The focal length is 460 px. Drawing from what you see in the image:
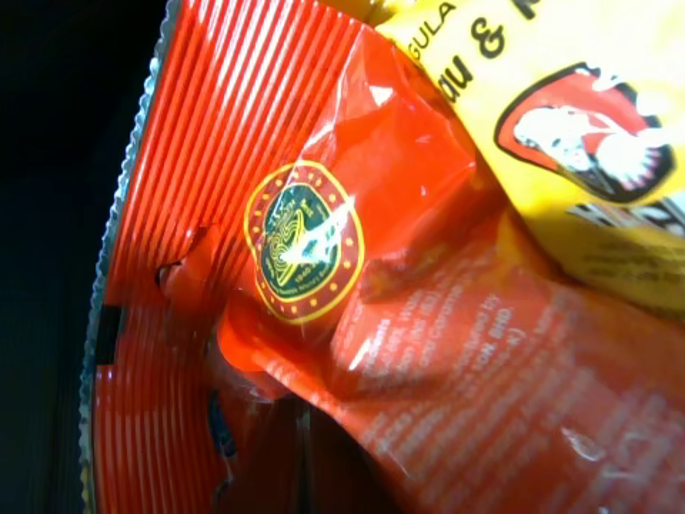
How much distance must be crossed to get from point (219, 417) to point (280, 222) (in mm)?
43

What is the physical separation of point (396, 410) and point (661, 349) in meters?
0.031

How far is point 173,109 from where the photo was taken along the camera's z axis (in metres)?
0.069

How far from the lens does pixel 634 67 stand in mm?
47

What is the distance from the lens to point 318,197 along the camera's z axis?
70 mm

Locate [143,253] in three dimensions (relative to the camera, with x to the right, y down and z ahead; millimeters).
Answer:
(-35, -1, 79)

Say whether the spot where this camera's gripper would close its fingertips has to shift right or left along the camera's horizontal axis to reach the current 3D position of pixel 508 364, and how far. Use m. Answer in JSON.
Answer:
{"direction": "right", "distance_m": 0.030}

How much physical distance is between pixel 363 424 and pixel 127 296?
4.8 centimetres

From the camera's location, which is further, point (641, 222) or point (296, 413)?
point (296, 413)

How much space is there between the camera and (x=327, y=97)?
7.1 cm

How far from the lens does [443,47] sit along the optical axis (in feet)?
0.194

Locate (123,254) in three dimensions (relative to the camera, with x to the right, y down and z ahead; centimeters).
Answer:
(-3.8, 0.0, 7.8)

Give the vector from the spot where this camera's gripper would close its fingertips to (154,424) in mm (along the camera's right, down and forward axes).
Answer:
(-26, -3, -10)

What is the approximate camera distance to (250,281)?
3.17 inches

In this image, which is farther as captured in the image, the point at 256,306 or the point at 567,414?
the point at 256,306

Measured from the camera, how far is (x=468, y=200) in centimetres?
6.6

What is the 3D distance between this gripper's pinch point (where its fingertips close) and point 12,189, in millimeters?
86

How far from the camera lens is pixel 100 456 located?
0.078 m

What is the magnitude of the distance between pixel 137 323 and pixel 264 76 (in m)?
0.050

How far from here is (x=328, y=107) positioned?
6.9 cm

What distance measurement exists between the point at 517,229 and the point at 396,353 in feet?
0.082

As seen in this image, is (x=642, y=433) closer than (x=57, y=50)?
Yes

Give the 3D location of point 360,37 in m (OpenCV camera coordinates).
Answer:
(0.002, -0.031, 0.066)

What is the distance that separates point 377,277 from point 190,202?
0.034 meters
